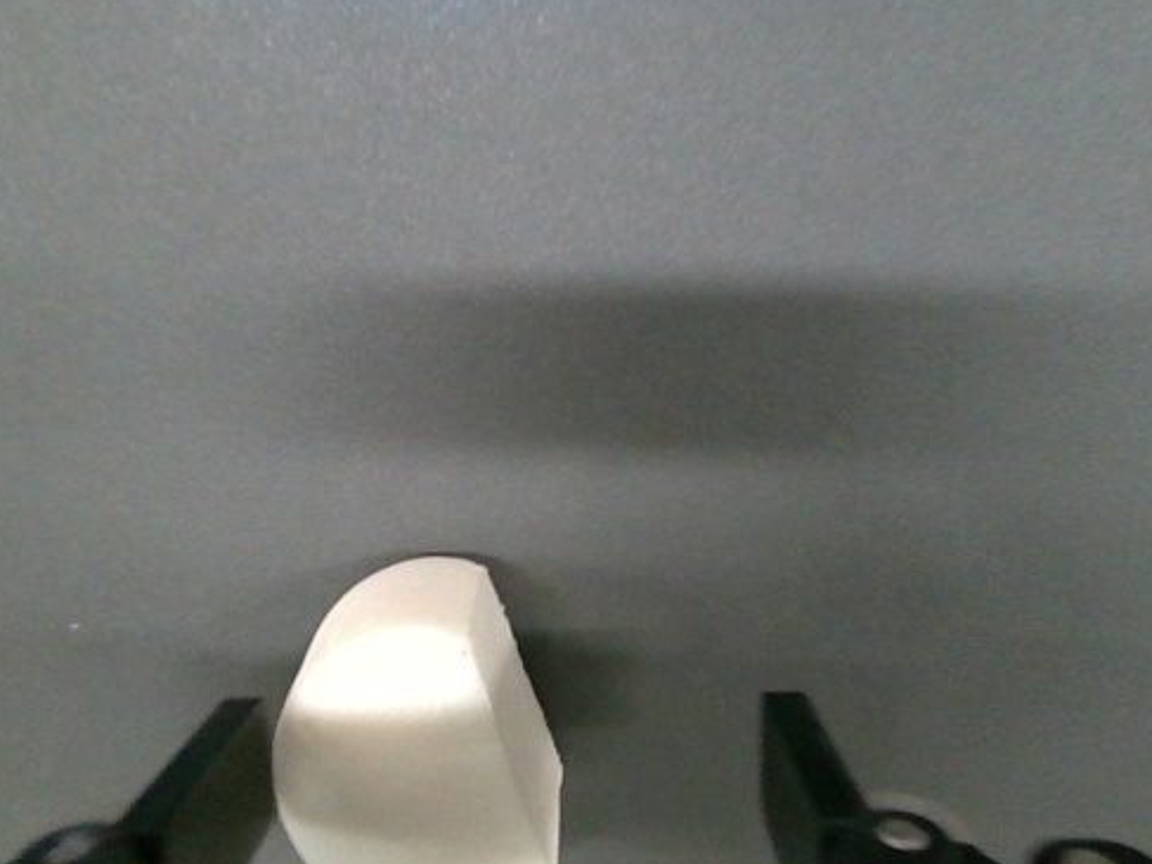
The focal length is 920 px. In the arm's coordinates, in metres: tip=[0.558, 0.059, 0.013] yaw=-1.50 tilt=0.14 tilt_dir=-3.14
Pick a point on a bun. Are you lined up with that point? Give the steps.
Bun: at (417, 787)
Spot straight below the gripper: (519, 761)
Gap right in the picture ~ -0.016 m
Gap up in the picture ~ 0.007 m (measured in the arm's xy plane; from this camera angle, the point appears below the landing spot)
Picture right, in the arm's axes = (cos(yaw), sin(yaw)) = (cos(-1.50), sin(-1.50)) = (0.071, -0.997)
Picture up, in the arm's axes = (-sin(yaw), cos(yaw)) = (0.997, 0.071)
Move = gap right * picture right + gap up * picture up = -0.016 * (0.071, -0.997) + 0.007 * (0.997, 0.071) = (0.006, 0.016) m
Target = tip + move = (0.558, 0.059) + (0.006, 0.016) = (0.564, 0.075) m
Distance to move = sqrt(0.006**2 + 0.016**2) = 0.017 m
Lined up (within 0.02 m)? 0.017 < 0.02, so yes
